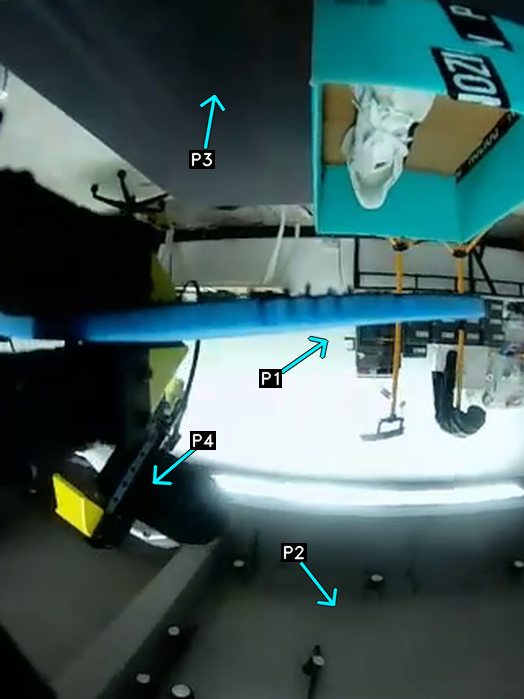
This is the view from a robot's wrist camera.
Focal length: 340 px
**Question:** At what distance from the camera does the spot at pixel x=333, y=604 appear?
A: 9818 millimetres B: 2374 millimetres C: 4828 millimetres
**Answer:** B

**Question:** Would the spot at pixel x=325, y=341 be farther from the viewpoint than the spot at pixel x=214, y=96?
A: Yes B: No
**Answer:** A

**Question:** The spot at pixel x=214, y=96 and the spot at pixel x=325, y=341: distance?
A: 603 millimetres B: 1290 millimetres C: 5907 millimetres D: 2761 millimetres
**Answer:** D

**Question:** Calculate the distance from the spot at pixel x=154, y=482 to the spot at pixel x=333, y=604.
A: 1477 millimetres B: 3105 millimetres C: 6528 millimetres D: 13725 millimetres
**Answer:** B

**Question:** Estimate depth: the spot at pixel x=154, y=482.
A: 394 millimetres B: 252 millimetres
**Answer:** B

